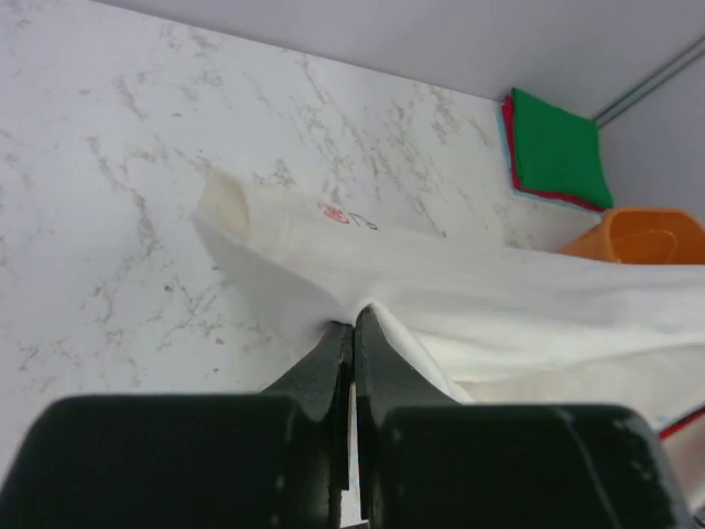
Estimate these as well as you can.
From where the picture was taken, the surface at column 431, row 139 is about 77.0 cm away.
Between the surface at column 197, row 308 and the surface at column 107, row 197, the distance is 17.1 cm.
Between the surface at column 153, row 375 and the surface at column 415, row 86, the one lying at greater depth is the surface at column 415, row 86.
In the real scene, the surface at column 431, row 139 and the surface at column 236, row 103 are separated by 33.9 cm, point to point.
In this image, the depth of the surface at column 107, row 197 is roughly 51.2 cm.
